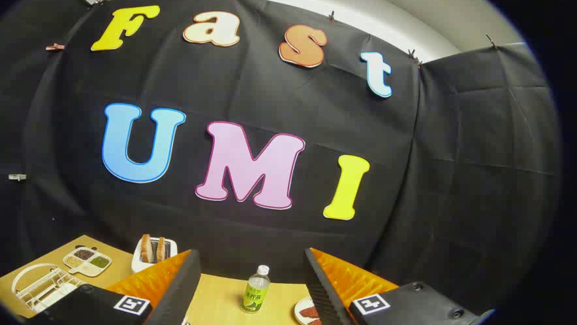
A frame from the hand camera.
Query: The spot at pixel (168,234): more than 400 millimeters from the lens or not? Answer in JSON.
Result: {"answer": true}
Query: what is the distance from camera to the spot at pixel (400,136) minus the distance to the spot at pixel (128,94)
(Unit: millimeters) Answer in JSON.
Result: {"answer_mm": 318}
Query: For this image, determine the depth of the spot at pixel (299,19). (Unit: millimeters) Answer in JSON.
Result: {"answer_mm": 729}
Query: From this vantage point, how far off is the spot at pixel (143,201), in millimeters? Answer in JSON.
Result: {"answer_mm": 615}
